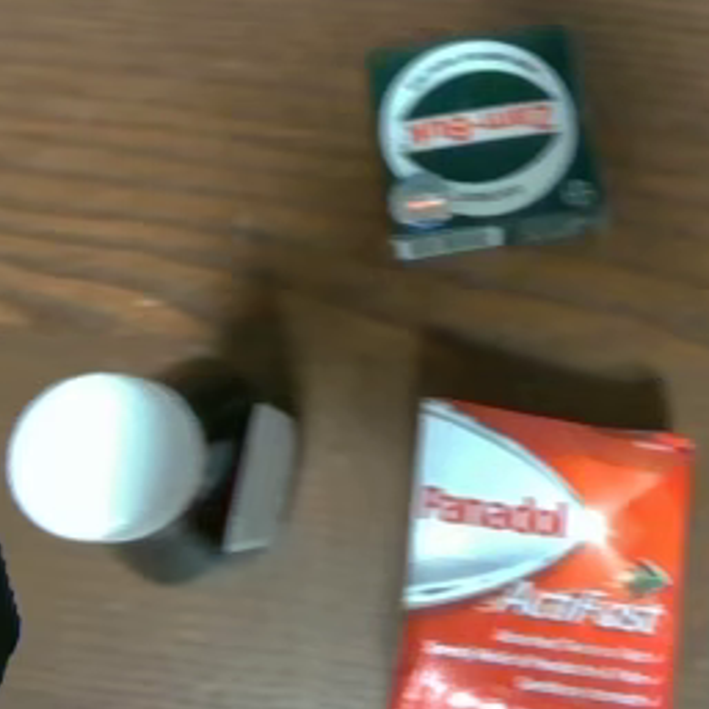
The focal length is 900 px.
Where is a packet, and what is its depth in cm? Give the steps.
Position in the image: (553, 500)
Edge pixels: (407, 571), (678, 601)
Size in pixels = √((678 − 407)² + (601 − 571)²) = 273 px
Actual size ≈ 6.7 cm
Distance from the camera = focal length × actual size / size in pixels = 900 × 6.7 / 273 = 22.1 cm
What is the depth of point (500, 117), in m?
0.265
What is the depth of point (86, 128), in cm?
30.0
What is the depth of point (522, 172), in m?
0.260
